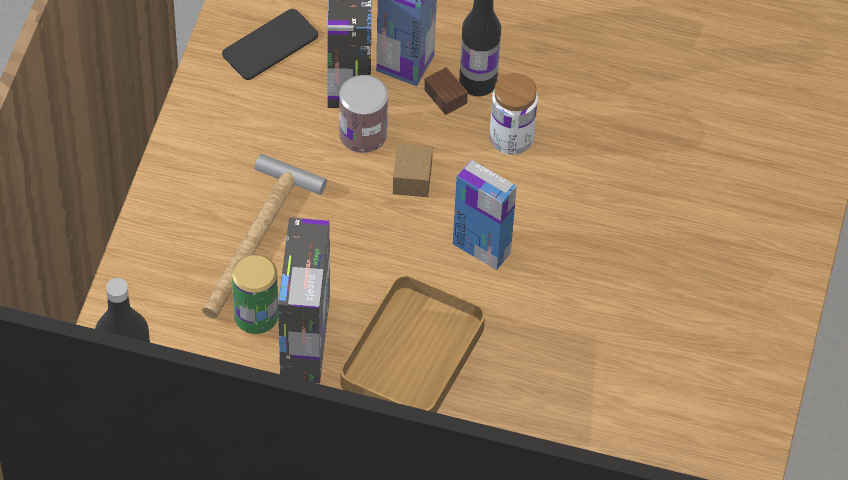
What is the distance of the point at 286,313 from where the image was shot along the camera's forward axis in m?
4.257

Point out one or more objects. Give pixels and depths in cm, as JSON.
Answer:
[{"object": "box", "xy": [347, 43], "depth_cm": 455.2}, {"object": "hammer", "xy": [263, 220], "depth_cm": 453.8}]

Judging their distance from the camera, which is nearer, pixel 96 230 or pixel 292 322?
pixel 292 322

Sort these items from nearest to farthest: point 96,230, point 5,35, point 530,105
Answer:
1. point 530,105
2. point 96,230
3. point 5,35

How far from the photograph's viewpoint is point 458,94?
15.330ft

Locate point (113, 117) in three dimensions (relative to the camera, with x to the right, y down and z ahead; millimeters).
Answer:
(-539, -212, 5214)

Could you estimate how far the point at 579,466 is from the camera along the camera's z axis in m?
3.831

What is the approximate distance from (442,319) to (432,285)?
5.3 centimetres

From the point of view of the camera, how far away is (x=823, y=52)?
4.775 m

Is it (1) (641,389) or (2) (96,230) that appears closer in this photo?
(1) (641,389)

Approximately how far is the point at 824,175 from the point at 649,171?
27.1 centimetres

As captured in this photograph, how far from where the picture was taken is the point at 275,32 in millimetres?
4759

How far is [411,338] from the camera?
4.454 meters

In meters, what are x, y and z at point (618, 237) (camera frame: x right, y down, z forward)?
(0.296, -0.004, 4.567)

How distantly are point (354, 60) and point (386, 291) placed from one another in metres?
0.376

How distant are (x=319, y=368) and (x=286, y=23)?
665 millimetres

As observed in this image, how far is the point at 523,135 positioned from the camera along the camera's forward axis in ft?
15.110

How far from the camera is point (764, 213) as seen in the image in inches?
181.06
